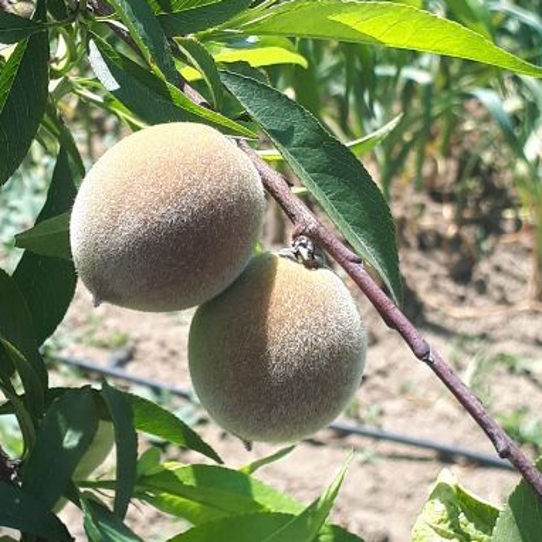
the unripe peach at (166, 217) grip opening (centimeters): 4.3
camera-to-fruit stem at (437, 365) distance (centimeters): 46.0
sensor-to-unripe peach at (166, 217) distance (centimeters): 48.8
